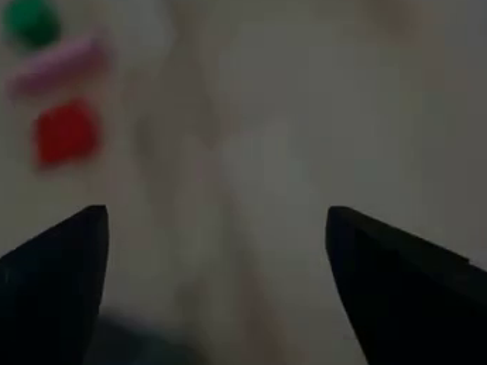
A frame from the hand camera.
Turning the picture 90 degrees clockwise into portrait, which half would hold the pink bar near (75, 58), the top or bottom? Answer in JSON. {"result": "top"}
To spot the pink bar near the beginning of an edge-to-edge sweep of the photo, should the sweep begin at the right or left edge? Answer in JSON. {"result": "left"}
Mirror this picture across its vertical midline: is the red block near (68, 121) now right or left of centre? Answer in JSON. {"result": "right"}
